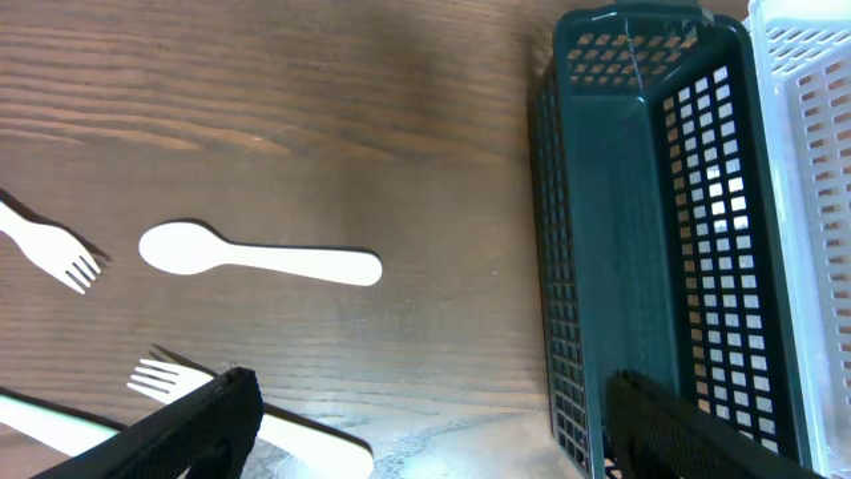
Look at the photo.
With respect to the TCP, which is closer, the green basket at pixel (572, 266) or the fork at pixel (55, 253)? green basket
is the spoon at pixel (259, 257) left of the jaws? Yes.
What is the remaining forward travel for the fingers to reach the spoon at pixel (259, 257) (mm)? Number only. 188
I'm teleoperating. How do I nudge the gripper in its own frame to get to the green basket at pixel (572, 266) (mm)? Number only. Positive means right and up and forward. (79, -45, 135)
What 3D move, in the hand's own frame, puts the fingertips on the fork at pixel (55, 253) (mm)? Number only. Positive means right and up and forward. (-241, -57, 172)
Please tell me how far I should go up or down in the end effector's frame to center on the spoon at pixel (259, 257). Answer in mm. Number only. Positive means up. -68
